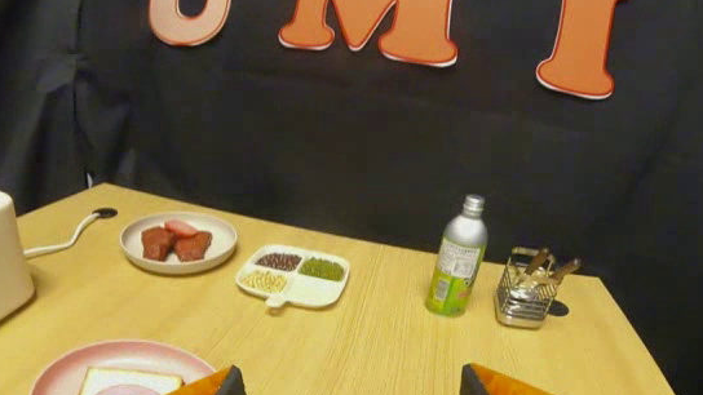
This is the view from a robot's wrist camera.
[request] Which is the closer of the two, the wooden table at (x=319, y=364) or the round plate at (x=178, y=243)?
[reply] the wooden table
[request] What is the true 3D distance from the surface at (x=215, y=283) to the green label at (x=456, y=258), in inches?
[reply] 14.2 in
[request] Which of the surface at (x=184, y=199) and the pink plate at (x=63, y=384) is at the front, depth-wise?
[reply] the pink plate at (x=63, y=384)
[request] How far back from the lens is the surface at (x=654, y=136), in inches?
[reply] 27.0 in
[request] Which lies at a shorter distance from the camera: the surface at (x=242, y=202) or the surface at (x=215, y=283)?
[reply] the surface at (x=215, y=283)
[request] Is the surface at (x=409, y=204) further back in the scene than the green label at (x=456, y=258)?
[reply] yes
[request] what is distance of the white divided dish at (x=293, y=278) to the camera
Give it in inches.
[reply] 25.0 in
